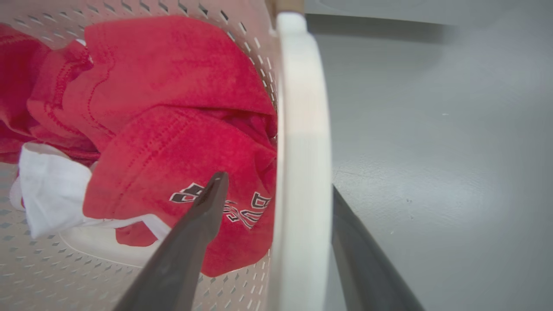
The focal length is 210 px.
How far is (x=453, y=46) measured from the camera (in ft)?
0.632

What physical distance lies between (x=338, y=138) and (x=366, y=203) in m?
0.069

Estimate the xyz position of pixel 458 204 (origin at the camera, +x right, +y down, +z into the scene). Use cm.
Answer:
(16.6, 3.0, 19.0)

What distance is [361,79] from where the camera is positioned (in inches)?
8.14

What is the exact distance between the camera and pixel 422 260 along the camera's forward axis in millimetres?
194

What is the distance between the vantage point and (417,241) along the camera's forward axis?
195 millimetres

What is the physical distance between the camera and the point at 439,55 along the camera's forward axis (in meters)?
0.195

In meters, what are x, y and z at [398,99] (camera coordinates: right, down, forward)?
(0.116, -0.068, 0.200)

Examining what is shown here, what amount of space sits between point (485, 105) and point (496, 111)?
0.011 meters

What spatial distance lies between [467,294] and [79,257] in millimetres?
347

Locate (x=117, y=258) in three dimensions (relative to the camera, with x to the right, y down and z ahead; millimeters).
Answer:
(-145, 79, 190)

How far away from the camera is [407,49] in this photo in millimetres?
199

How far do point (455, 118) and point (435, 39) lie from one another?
0.078 meters

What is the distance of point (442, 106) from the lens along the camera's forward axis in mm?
194

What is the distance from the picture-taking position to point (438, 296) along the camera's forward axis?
18.6cm

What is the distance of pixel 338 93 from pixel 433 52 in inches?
3.72

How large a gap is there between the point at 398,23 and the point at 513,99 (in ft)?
0.417

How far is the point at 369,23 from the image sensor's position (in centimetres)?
20.7
